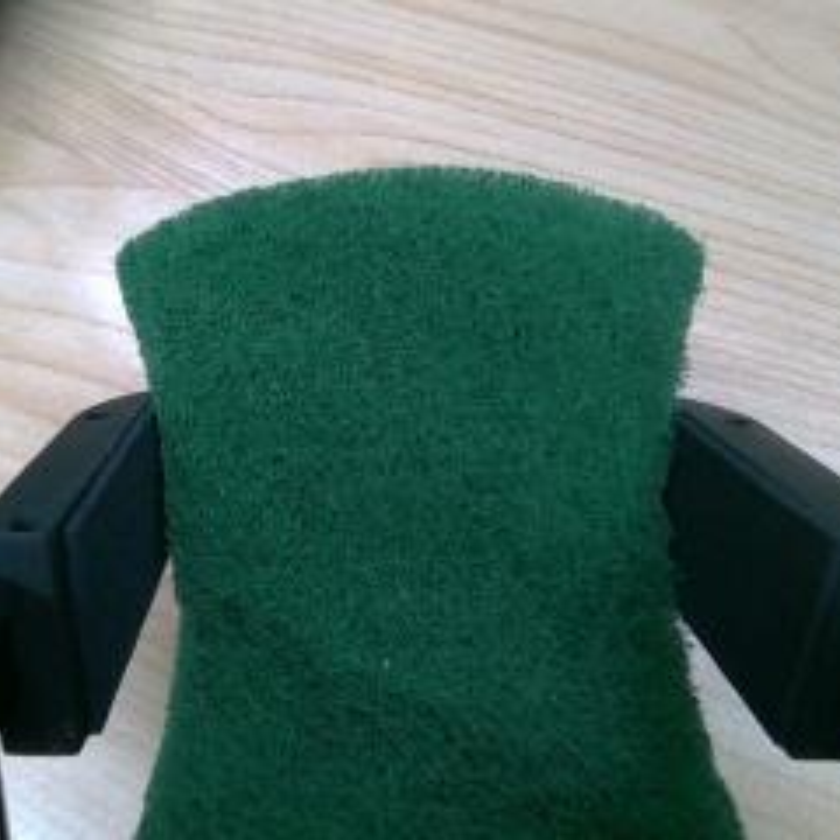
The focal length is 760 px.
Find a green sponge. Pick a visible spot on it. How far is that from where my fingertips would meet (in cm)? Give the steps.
Where the fingertips would meet: at (405, 464), depth ≈ 11.2 cm
Green sponge: at (411, 323), depth ≈ 8.8 cm
Ahead = object depth - fingertip depth = 8.8 - 11.2 = -2.4 cm
Right of the fingertips ≈ -0.1 cm
Down from the fingertips ≈ -1.8 cm
Distance = √(ahead² + right² + down²) = √((-2.4)² + (-0.1)² + (-1.8)²) = 3.0 cm
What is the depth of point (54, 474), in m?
0.076
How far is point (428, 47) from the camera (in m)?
0.172
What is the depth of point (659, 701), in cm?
8.5
